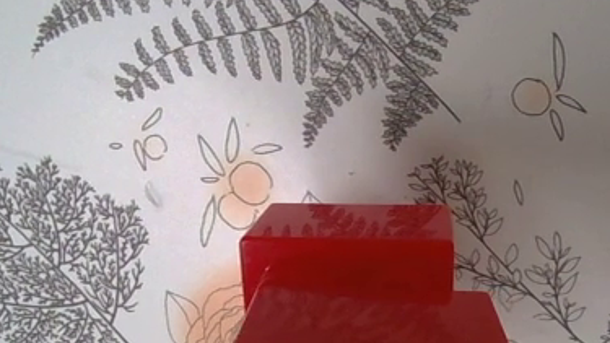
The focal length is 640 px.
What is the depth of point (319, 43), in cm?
14.0
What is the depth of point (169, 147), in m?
0.151
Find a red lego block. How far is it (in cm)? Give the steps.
Position in the image: (384, 249)
Edge pixels: (241, 255), (452, 249)
Span in pixels = sqrt((452 - 241)**2 + (255 - 249)**2) = 211 px
Real span ~ 3.1 cm
Distance from the camera = focal length * real span / span in pixels = 640 * 3.1 / 211 = 9.4 cm
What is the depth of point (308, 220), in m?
0.102
